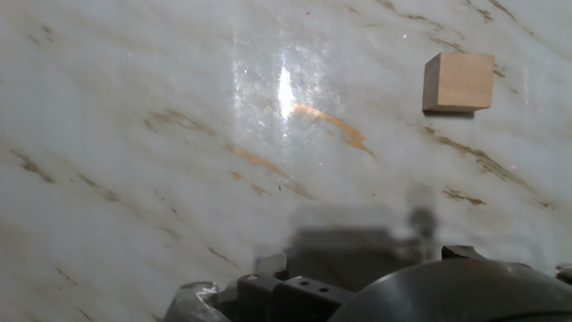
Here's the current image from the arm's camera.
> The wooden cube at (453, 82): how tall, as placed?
5.0 centimetres
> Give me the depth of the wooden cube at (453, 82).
37.6 centimetres
